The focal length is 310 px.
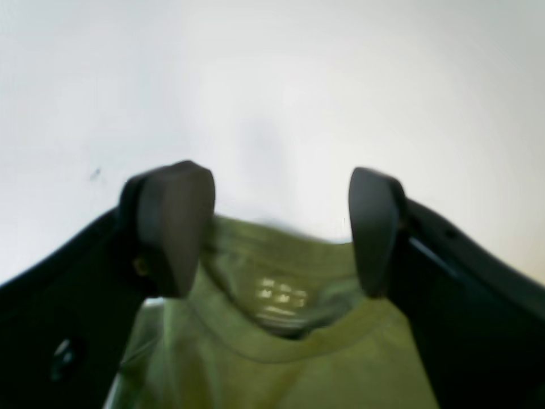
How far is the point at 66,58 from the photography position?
296 millimetres

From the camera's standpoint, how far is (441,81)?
28.4 centimetres

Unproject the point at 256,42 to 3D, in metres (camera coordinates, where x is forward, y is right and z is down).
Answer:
(0.298, -0.015, -0.155)

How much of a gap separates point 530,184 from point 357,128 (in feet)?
0.489

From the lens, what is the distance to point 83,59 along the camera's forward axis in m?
0.296

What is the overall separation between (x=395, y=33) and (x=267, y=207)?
0.213 meters

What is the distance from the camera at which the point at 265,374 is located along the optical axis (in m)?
0.222

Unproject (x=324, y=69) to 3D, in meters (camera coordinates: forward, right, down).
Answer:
(0.290, 0.048, -0.126)

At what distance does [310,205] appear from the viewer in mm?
254

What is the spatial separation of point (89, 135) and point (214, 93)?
11.8cm

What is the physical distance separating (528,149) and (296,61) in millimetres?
217

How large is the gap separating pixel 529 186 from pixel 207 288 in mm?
273

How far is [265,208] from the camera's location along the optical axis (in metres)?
0.253

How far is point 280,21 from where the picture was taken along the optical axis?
0.304 metres

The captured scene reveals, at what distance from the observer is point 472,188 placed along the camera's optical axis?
255 mm

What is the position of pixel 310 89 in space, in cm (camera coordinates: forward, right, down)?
(28.5, 3.5, -10.5)

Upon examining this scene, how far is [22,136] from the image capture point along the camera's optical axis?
0.276 m

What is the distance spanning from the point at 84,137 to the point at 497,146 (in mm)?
360
